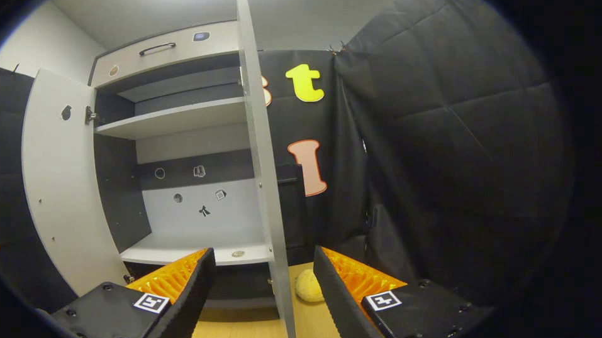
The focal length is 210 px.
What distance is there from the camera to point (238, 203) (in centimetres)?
72.1

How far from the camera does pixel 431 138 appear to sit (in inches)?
24.42

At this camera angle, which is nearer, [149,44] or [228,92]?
[149,44]

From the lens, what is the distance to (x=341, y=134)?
1.107 m

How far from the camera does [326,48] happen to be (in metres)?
1.138

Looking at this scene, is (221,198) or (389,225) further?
(389,225)

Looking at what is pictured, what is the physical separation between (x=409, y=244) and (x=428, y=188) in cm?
34.4

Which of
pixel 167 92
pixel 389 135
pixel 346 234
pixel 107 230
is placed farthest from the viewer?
pixel 346 234

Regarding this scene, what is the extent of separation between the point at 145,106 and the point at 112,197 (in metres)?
0.442

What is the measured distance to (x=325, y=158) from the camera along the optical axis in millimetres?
1080

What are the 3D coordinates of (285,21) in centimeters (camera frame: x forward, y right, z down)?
(109.9, -4.2, -120.8)

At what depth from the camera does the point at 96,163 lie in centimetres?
36.2

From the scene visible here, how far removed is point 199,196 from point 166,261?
315 mm

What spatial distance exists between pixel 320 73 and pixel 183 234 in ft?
3.973

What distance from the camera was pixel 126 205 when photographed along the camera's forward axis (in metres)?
0.505

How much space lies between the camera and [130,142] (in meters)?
0.567

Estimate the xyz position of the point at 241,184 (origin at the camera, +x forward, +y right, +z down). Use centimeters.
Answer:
(72.6, -22.0, 6.6)
